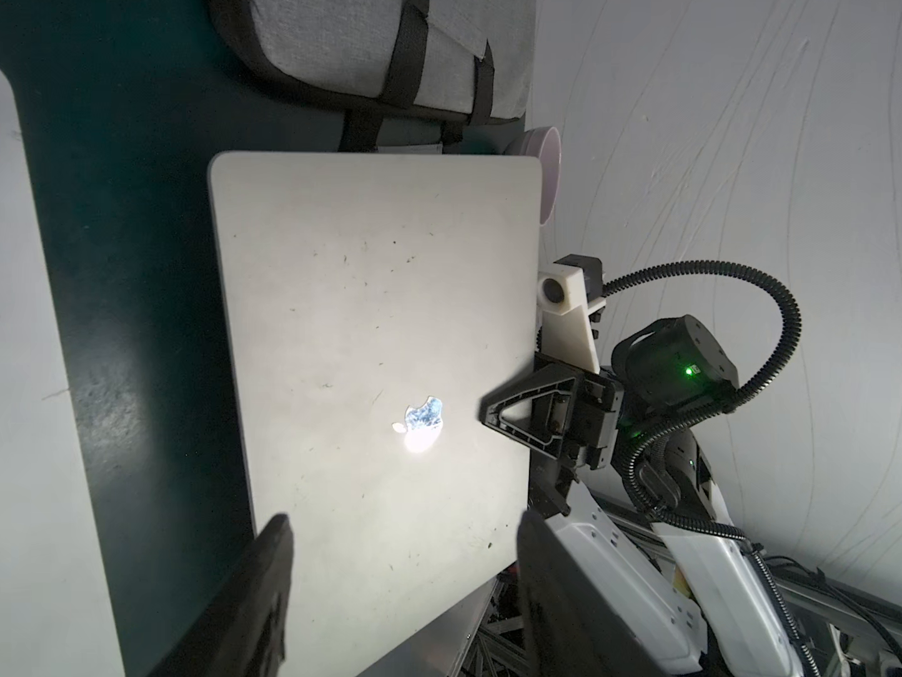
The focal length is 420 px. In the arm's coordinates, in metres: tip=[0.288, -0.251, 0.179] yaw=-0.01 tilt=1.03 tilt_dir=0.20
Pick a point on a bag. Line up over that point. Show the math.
Bag: pixel (362, 6)
Spot straight below the gripper: (80, 376)
Offset right in the image ~ 0.162 m
Offset up in the image ~ 0.164 m
Image right, in the arm's axes = (cos(yaw), sin(yaw)) = (cos(-0.01), sin(-0.01)) = (1.000, -0.010)
Image up, in the arm's axes = (-sin(yaw), cos(yaw)) = (0.010, 1.000)
Move = offset right * image right + offset up * image up = 0.162 * (1.000, -0.010) + 0.164 * (0.010, 1.000) = (0.164, 0.162) m
Target = tip + move = (0.288, -0.251) + (0.164, 0.162) = (0.452, -0.089) m
Distance to move = sqrt(0.164**2 + 0.162**2) = 0.231 m
Lined up to begin with (within 0.02 m)? 0.231 >= 0.02, so no
